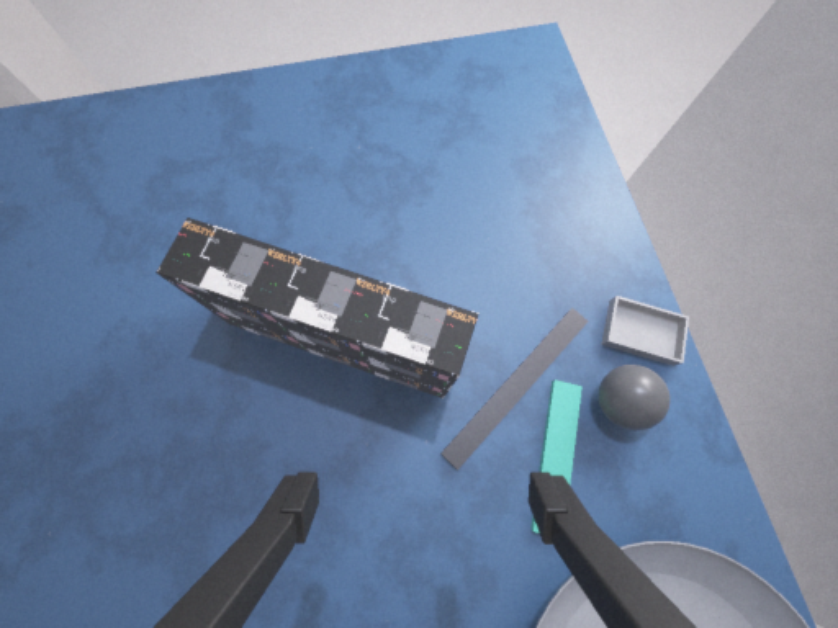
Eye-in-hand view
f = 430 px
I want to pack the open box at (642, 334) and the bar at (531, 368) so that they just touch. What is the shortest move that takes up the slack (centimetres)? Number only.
1.8

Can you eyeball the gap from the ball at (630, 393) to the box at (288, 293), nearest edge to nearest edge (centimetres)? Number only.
12.8

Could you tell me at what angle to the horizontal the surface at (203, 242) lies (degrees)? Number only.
0

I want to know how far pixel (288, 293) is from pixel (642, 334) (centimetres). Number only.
33.6

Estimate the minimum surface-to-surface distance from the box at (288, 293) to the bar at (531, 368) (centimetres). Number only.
3.1

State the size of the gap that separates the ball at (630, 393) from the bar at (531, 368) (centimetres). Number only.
4.3

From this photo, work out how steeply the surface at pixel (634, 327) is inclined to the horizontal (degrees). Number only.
0

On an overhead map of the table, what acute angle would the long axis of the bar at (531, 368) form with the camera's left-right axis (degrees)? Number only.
46

